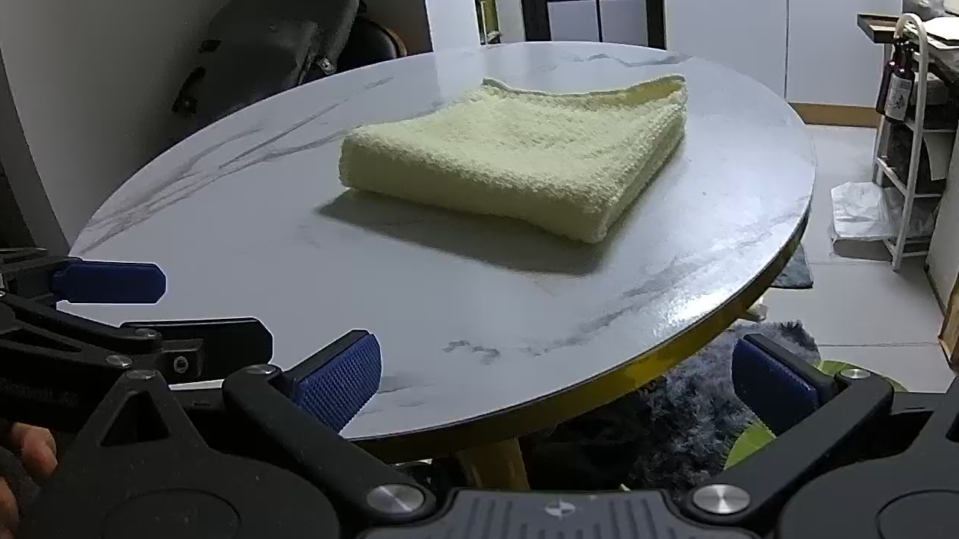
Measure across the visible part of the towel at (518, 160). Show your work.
Real size ≈ 19.0 cm
Endpoints: (339, 164), (667, 158)
Size in the image = √((667 − 339)² + (164 − 158)²) = 328 px
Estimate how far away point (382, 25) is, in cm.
101.9
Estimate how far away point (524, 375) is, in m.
0.182
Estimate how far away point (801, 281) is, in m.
1.298
